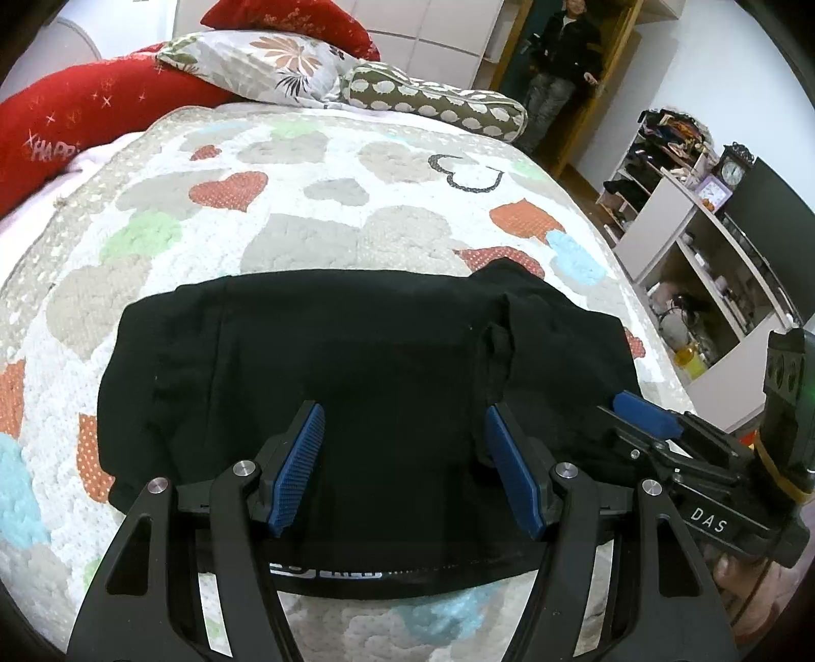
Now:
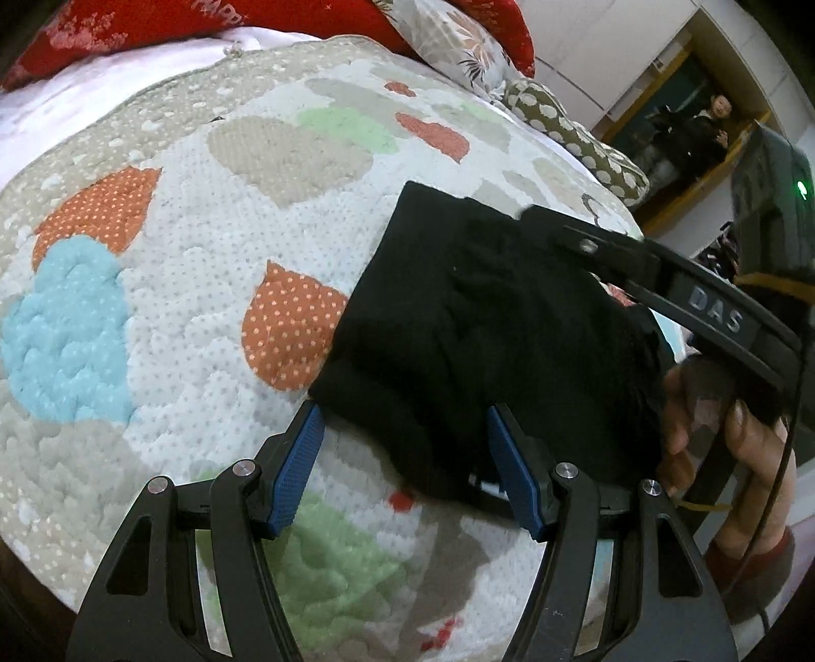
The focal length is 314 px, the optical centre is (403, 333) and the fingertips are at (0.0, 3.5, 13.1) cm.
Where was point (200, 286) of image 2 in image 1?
[55, 446]
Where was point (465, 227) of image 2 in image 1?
[163, 329]
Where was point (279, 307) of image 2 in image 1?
[89, 446]
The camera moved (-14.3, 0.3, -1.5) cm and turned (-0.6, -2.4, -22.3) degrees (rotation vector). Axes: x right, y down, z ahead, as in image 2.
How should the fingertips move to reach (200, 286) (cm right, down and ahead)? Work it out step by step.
Same point in image 1: (55, 446)
Lens distortion: too large to triangulate
Depth by eye ≈ 11.8 cm
Right of the camera ≈ -9.0 cm
Down from the camera ≈ -2.1 cm
Offset = (right, down, depth) - fingertips = (-9.0, -2.1, 11.8) - (0.0, 3.5, 13.1) = (-9.0, -5.6, -1.3) cm
If I closed now, would that point be between the fingertips? no
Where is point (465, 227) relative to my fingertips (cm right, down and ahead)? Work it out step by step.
Same point in image 1: (163, 329)
Lens distortion: too large to triangulate
Depth by eye ≈ 15.1 cm
Right of the camera ≈ 3.1 cm
Down from the camera ≈ -5.4 cm
Offset = (right, down, depth) - fingertips = (3.1, -5.4, 15.1) - (0.0, 3.5, 13.1) = (3.1, -8.9, 2.0) cm
If I closed now, would that point be between the fingertips? no
